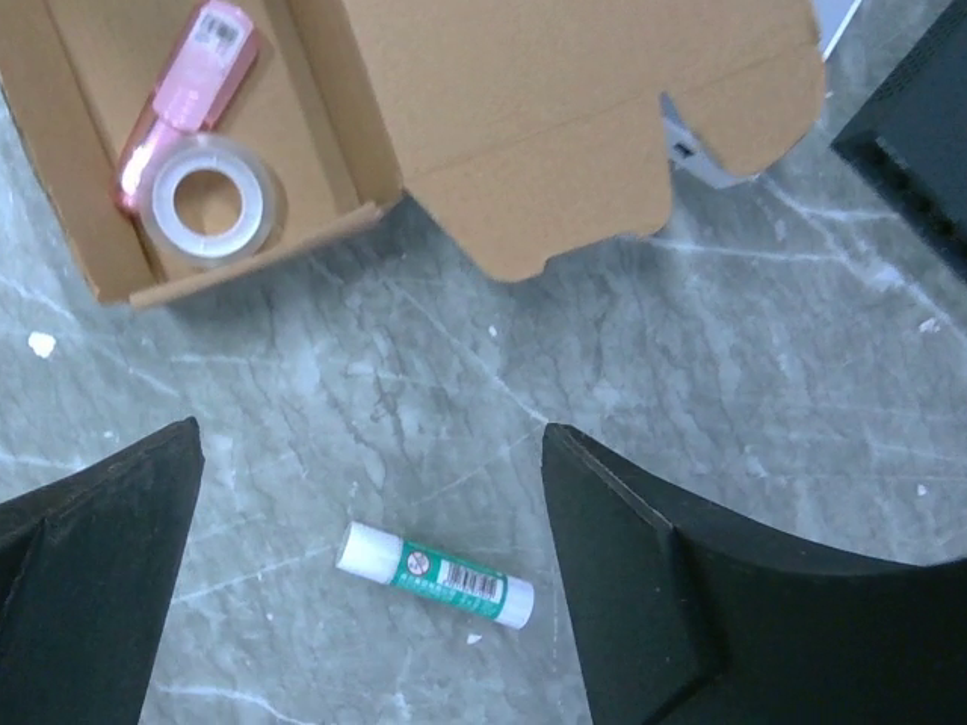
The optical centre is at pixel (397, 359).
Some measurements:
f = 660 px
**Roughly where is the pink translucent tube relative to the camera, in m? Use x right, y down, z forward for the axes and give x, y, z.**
(-0.068, -0.112, 0.241)

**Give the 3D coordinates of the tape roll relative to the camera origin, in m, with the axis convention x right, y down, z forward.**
(-0.071, -0.077, 0.241)

